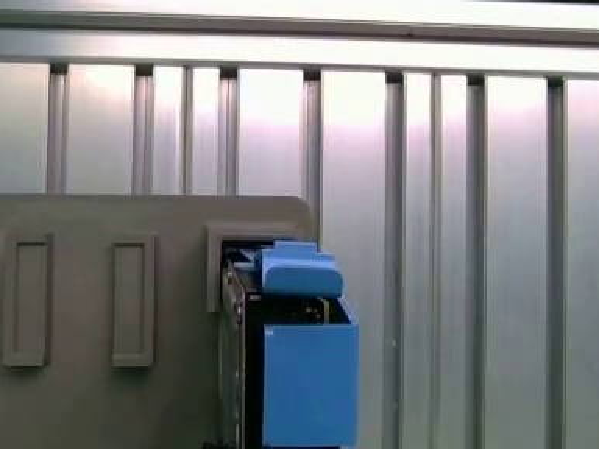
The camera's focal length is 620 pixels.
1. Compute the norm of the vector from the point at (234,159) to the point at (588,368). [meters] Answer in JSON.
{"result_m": 0.198}
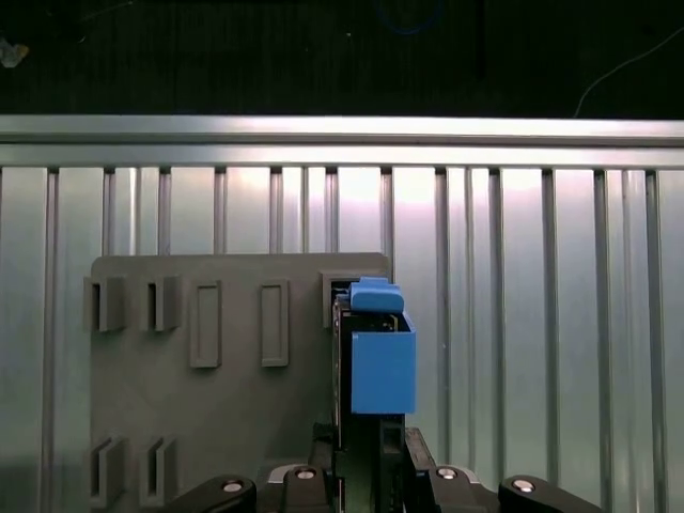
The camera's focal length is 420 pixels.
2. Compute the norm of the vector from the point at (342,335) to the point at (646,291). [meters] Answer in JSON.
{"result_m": 0.285}
